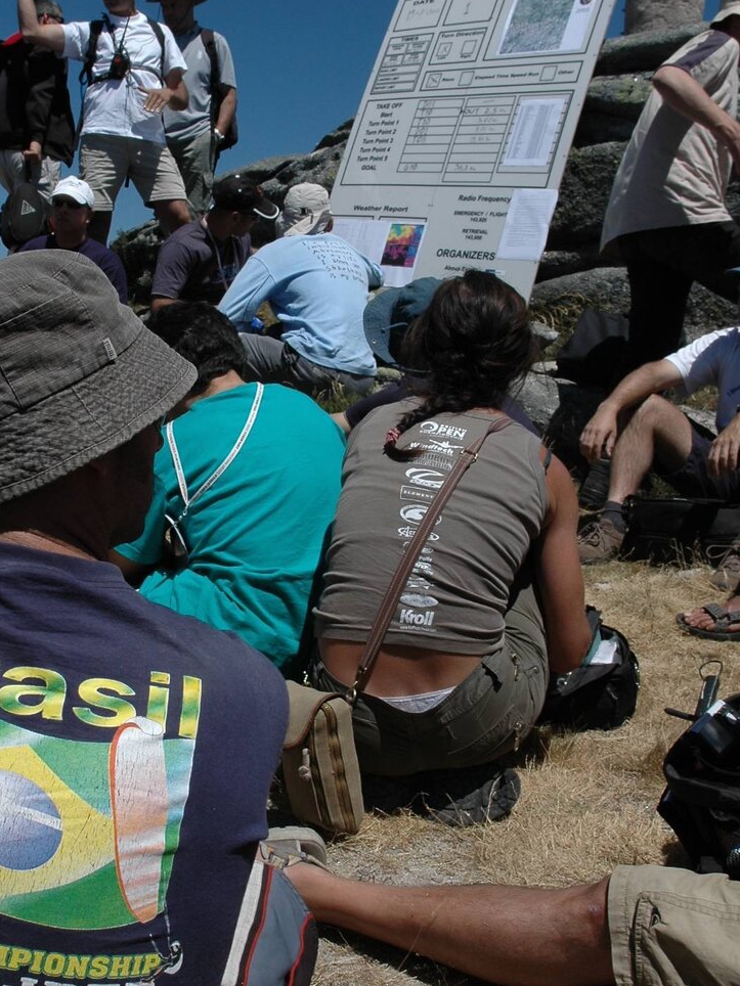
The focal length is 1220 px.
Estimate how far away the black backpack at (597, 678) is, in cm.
333.6
